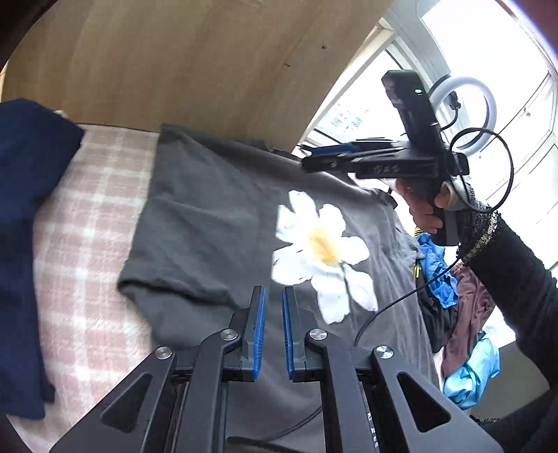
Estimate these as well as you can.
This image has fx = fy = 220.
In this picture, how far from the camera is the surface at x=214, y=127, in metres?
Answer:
0.261 metres.
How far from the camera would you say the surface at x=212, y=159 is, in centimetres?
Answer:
24.5 centimetres.
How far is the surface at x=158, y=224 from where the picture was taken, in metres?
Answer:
0.172 metres.
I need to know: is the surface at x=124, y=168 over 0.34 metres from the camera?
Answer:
No.
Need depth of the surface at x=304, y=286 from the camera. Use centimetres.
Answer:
22.8 centimetres.
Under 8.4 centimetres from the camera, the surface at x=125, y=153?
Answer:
No.
